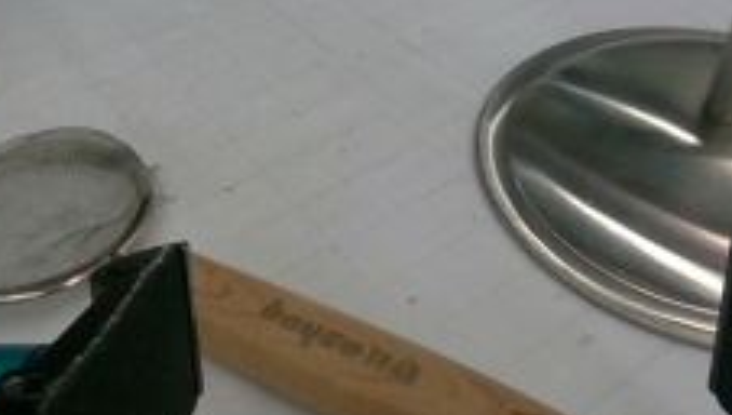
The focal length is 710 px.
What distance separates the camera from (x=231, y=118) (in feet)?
0.791

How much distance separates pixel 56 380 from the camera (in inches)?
2.52

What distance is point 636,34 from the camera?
0.864ft

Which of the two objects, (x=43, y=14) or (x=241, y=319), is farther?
(x=43, y=14)

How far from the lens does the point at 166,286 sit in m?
0.087

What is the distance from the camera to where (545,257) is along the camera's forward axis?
0.188 metres

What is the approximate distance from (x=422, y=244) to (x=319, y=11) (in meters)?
0.134

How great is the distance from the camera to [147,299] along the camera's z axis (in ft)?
0.269

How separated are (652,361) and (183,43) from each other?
203 mm

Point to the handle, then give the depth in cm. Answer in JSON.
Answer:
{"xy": [409, 387], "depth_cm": 14.0}

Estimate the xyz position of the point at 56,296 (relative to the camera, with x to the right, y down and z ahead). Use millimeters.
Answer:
(-82, 24, 188)

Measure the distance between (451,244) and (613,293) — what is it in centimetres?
4.5

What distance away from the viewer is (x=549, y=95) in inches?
9.24

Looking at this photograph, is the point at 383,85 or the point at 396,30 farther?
the point at 396,30

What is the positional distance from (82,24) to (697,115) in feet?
0.760

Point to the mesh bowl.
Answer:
(21, 212)

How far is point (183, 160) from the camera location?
22.6 centimetres

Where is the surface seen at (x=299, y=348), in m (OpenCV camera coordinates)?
(-0.014, 0.030, 0.150)

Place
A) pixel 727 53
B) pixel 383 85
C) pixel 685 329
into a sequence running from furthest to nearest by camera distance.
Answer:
pixel 383 85 > pixel 727 53 > pixel 685 329
